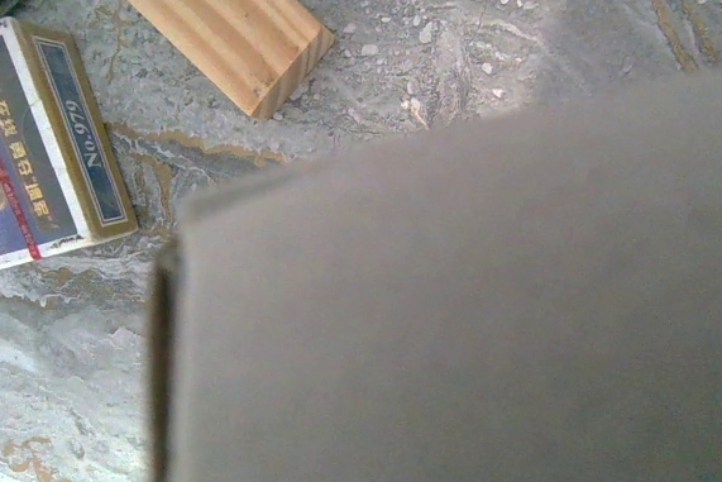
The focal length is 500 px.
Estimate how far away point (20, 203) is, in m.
0.132
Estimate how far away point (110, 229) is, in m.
0.138
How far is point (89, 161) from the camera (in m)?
0.136
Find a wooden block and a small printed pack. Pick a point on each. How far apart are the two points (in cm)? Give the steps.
Wooden block: pixel (215, 14), depth: about 12.1 cm
Small printed pack: pixel (57, 147), depth: about 12.9 cm
Difference across the image: about 5.4 cm
Depth difference = 12.9 - 12.1 = 0.8 cm
Straight-line distance = sqrt(difference across the image^2 + depth difference^2) = sqrt(5.4^2 + 0.8^2) = 5.5 cm
